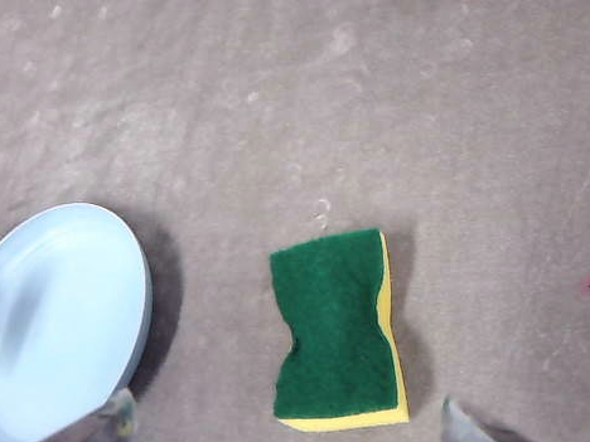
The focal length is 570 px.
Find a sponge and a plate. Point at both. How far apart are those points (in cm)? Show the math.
Sponge: at (338, 328), depth ≈ 29.6 cm
Plate: at (46, 333), depth ≈ 43.9 cm
Gap across the image ≈ 21.3 cm
Depth gap = 43.9 - 29.6 = 14.3 cm
Straight-line distance = √(gap across the image² + depth gap²) = √(21.3² + 14.3²) = 25.7 cm
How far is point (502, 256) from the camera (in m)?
0.305
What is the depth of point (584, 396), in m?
0.266
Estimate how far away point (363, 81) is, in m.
0.390
